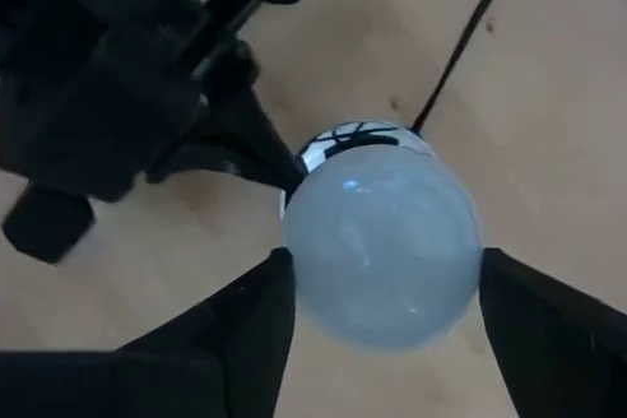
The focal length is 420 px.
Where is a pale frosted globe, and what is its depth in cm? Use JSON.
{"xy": [384, 228], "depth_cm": 10.0}
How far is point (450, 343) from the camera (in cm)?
25.0
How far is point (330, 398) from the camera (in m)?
0.256
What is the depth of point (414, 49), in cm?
23.8
